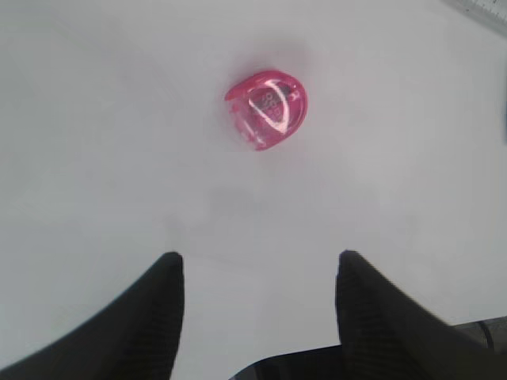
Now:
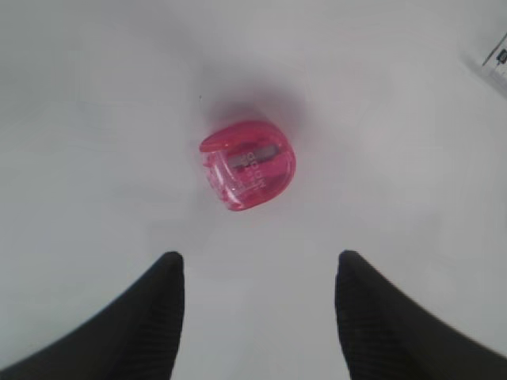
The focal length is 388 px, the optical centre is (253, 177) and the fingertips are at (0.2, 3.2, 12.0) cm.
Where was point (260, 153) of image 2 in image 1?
[277, 95]
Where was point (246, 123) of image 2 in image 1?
[262, 72]
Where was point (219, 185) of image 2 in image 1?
[245, 128]
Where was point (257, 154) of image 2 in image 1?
[275, 95]
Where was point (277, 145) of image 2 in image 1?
[291, 86]
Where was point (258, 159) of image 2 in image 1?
[276, 99]
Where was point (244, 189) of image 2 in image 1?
[266, 129]
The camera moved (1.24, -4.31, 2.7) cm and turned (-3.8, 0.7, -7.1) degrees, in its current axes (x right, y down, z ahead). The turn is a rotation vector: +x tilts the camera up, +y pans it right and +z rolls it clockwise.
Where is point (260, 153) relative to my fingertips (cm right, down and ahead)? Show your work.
Match in image 1: (277, 95)
Lens distortion: small
Without the rotation = (277, 95) rotated by (3.8, -0.7, 7.1) degrees = (284, 71)
Disparity in y = 71 - 153 = -82 px
Pixels from centre = 71 - 177 = -106 px
Depth = (focal length × move down - pixels from centre × move ahead) / disparity = (388 × (-4.31) - (-106) × 2.7) / (-82) = (-1672.28 - (-286.2)) / (-82) = -1386.08 / (-82) = 16.9 cm
Right of the camera = (x - centre x) × depth / focal length = (260 - 253) × 16.9 / 388 = 0.3 cm
Down from the camera = (y - centre y) × depth / focal length = (153 - 177) × 16.9 / 388 = -1.0 cm
Offset = (right, down, depth) - fingertips = (0.3, -1.0, 16.9) - (0.2, 3.2, 12.0) = (0.1, -4.2, 4.9) cm
Between the fingers? no
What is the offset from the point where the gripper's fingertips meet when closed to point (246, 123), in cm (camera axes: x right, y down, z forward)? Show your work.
Match in image 1: (262, 72)
Lens distortion: small
Without the rotation = (262, 72) rotated by (3.8, -0.7, 7.1) degrees = (272, 46)
Disparity in y = 46 - 123 = -77 px
Pixels from centre = 46 - 177 = -131 px
Depth = (focal length × move down - pixels from centre × move ahead) / disparity = (388 × (-4.31) - (-131) × 2.7) / (-77) = (-1672.28 - (-353.7)) / (-77) = -1318.58 / (-77) = 17.1 cm
Right of the camera = (x - centre x) × depth / focal length = (246 - 253) × 17.1 / 388 = -0.3 cm
Down from the camera = (y - centre y) × depth / focal length = (123 - 177) × 17.1 / 388 = -2.4 cm
Offset = (right, down, depth) - fingertips = (-0.3, -2.4, 17.1) - (0.2, 3.2, 12.0) = (-0.5, -5.6, 5.1) cm
Between the fingers? no
